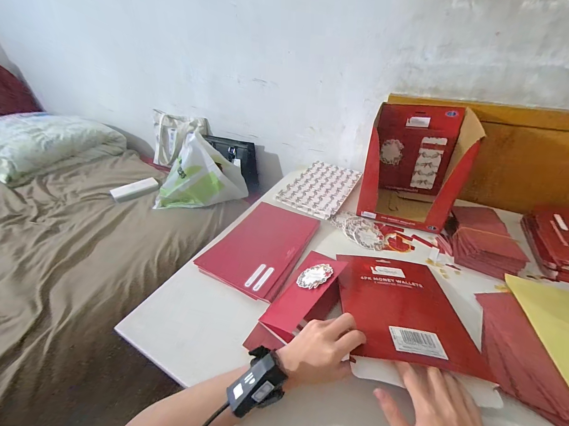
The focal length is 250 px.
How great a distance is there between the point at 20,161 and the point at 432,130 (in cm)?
160.6

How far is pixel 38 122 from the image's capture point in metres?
1.17

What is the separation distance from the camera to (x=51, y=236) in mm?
788

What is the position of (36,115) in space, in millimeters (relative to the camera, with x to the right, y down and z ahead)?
(-1712, -677, 1696)

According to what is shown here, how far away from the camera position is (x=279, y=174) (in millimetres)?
1063

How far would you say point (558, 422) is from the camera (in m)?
0.31

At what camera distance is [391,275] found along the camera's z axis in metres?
0.48

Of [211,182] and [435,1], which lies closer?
[435,1]

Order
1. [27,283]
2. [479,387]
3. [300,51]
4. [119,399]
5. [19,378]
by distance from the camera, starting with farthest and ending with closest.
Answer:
[300,51] → [27,283] → [119,399] → [19,378] → [479,387]

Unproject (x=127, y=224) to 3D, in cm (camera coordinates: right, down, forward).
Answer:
(-53.5, 4.1, 83.9)

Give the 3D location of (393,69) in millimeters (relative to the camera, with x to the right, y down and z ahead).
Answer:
(305, -402, 688)

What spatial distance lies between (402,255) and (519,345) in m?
0.23

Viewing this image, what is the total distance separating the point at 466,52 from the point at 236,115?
0.77 m

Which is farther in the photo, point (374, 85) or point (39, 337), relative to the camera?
point (374, 85)

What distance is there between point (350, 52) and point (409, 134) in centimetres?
30.0

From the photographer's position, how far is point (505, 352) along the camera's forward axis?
377 millimetres

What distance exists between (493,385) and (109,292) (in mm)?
770

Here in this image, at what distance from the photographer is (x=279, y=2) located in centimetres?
73.9

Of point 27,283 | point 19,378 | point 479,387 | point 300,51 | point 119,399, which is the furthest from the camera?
point 300,51

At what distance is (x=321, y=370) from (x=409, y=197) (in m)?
0.59

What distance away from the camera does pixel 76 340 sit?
53.1 centimetres

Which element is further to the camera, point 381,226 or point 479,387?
point 381,226

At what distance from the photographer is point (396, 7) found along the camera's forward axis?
2.031 feet
